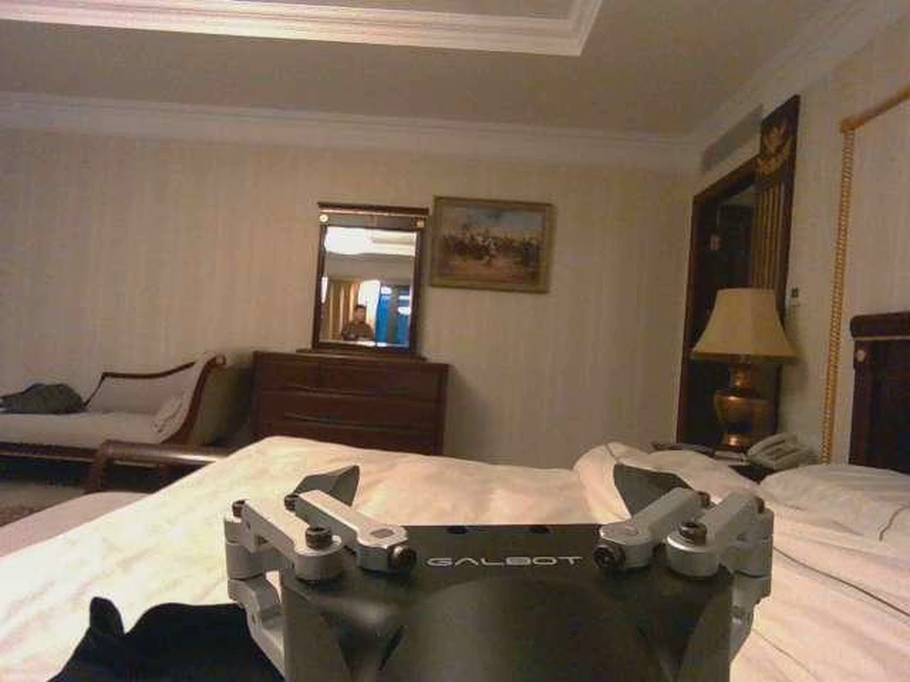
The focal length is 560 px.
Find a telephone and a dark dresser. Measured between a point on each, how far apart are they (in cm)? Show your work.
Telephone: pixel (778, 453), depth: about 206.8 cm
Dark dresser: pixel (384, 404), depth: about 321.2 cm
Difference in the image plane: about 161.0 cm
Depth difference = 321.2 - 206.8 = 114.4 cm
Straight-line distance = sqrt(difference in the image plane^2 + depth difference^2) = sqrt(161.0^2 + 114.4^2) = 197.5 cm
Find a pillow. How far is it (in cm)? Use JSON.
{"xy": [860, 498], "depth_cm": 141.1}
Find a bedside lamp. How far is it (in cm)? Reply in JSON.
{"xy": [744, 337], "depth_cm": 229.2}
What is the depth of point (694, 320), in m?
3.487
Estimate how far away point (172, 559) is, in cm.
85.8
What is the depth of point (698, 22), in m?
2.435
